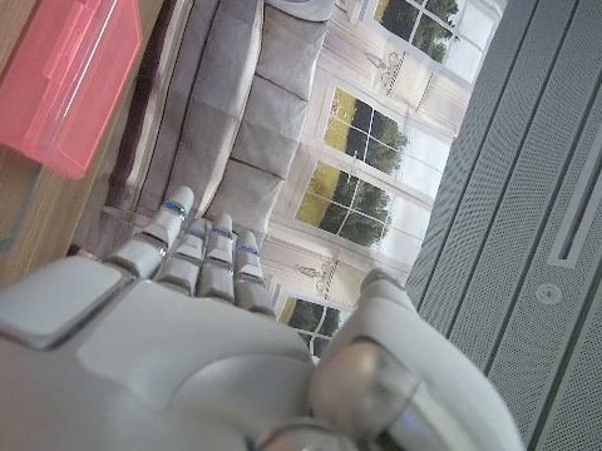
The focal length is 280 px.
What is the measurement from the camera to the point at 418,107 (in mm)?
891

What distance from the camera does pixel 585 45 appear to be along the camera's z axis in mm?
1518

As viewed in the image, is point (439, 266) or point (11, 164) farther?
point (439, 266)

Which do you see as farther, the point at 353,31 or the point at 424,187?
the point at 424,187

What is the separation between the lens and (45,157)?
23.6 cm

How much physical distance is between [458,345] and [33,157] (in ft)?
5.350

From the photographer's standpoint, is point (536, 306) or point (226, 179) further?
point (536, 306)

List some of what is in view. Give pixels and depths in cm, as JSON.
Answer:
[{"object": "pink plastic box", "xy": [72, 82], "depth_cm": 23.9}]

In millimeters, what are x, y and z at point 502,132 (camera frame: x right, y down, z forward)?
(1075, -465, 1675)

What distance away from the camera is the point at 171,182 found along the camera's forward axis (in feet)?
2.080

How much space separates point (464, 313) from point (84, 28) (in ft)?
5.401

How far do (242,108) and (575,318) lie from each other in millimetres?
1338

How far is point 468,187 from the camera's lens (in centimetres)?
170.0

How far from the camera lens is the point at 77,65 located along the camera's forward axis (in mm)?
241

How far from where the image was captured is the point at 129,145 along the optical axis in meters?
0.588

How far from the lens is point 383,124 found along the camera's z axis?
32.82 inches

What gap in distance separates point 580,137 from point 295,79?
4.463 feet

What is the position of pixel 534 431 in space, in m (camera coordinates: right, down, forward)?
(0.819, 0.679, 1.077)
